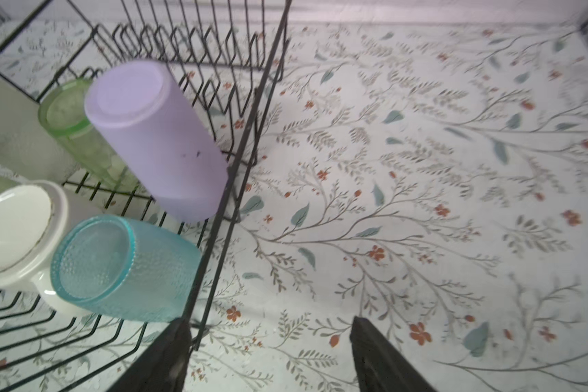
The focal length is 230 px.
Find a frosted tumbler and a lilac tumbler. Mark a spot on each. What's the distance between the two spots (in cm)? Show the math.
Frosted tumbler: pixel (99, 259), depth ≈ 16.2 cm
Lilac tumbler: pixel (140, 112), depth ≈ 14.9 cm
Offset in the image plane ≈ 9.9 cm
Depth offset = 16.2 - 14.9 = 1.3 cm
Distance = sqrt(offset in the image plane^2 + depth offset^2) = sqrt(9.9^2 + 1.3^2) = 10.0 cm
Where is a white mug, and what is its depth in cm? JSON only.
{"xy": [16, 232], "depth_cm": 17.8}
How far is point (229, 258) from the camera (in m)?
0.260
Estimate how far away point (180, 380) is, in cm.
8.5
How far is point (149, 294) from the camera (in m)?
0.163
